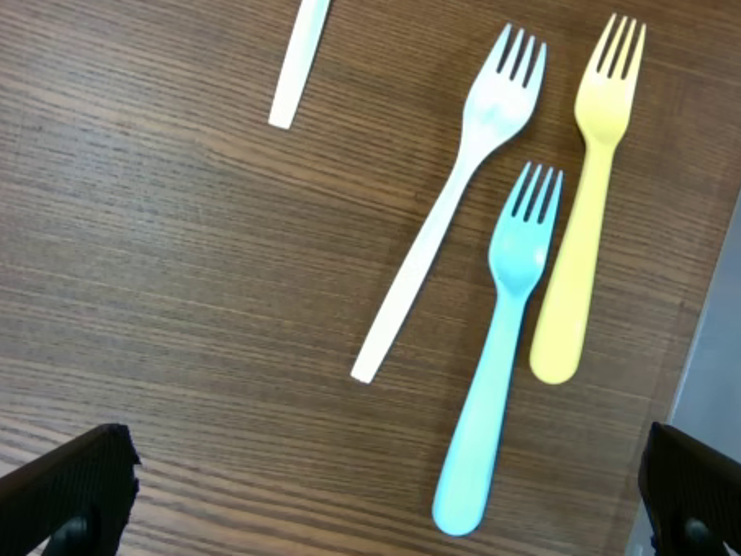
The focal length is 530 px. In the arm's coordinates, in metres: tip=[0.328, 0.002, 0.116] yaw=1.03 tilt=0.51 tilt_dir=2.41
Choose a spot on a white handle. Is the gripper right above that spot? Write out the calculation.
White handle: at (419, 259)
Going straight down, the gripper lands at: (354, 354)
Error right in the picture ≈ 0.027 m
Error up in the picture ≈ 0.041 m
Picture right, in the arm's axes = (cos(yaw), sin(yaw)) = (cos(1.03), sin(1.03)) = (0.515, 0.857)
Picture up, in the arm's axes = (-sin(yaw), cos(yaw)) = (-0.857, 0.515)
Move = error right × picture right + error up × picture up = 0.027 × (0.515, 0.857) + 0.041 × (-0.857, 0.515) = (-0.021, 0.044) m
New position = tip + move = (0.328, 0.002) + (-0.021, 0.044) = (0.307, 0.046) m
Distance to move = √((-0.021)² + 0.044²) = 0.049 m
Lined up (within 0.02 m)? 0.049 ≥ 0.02, so no
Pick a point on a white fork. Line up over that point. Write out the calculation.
White fork: at (504, 95)
Going straight down, the gripper lands at: (354, 354)
Error right in the picture ≈ 0.059 m
Error up in the picture ≈ 0.108 m
Picture right, in the arm's axes = (cos(yaw), sin(yaw)) = (cos(1.03), sin(1.03)) = (0.515, 0.857)
Picture up, in the arm's axes = (-sin(yaw), cos(yaw)) = (-0.857, 0.515)
Move = error right × picture right + error up × picture up = 0.059 × (0.515, 0.857) + 0.108 × (-0.857, 0.515) = (-0.062, 0.106) m
New position = tip + move = (0.328, 0.002) + (-0.062, 0.106) = (0.266, 0.108) m
Distance to move = √((-0.062)² + 0.106²) = 0.123 m
Lined up before the move (within 0.02 m)? 0.123 ≥ 0.02, so no
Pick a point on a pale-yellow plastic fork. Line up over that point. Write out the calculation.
Pale-yellow plastic fork: at (609, 80)
Going straight down, the gripper lands at: (354, 354)
Error right in the picture ≈ 0.110 m
Error up in the picture ≈ 0.121 m
Picture right, in the arm's axes = (cos(yaw), sin(yaw)) = (cos(1.03), sin(1.03)) = (0.515, 0.857)
Picture up, in the arm's axes = (-sin(yaw), cos(yaw)) = (-0.857, 0.515)
Move = error right × picture right + error up × picture up = 0.110 × (0.515, 0.857) + 0.121 × (-0.857, 0.515) = (-0.047, 0.157) m
New position = tip + move = (0.328, 0.002) + (-0.047, 0.157) = (0.281, 0.159) m
Distance to move = √((-0.047)² + 0.157²) = 0.164 m
Lined up before the move (within 0.02 m)? 0.164 ≥ 0.02, so no
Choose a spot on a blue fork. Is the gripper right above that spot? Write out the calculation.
Blue fork: at (522, 237)
Going straight down, the gripper lands at: (354, 354)
Error right in the picture ≈ 0.071 m
Error up in the picture ≈ 0.051 m
Picture right, in the arm's axes = (cos(yaw), sin(yaw)) = (cos(1.03), sin(1.03)) = (0.515, 0.857)
Picture up, in the arm's axes = (-sin(yaw), cos(yaw)) = (-0.857, 0.515)
Move = error right × picture right + error up × picture up = 0.071 × (0.515, 0.857) + 0.051 × (-0.857, 0.515) = (-0.007, 0.087) m
New position = tip + move = (0.328, 0.002) + (-0.007, 0.087) = (0.321, 0.089) m
Distance to move = √((-0.007)² + 0.087²) = 0.087 m
Lined up (within 0.02 m)? 0.087 ≥ 0.02, so no
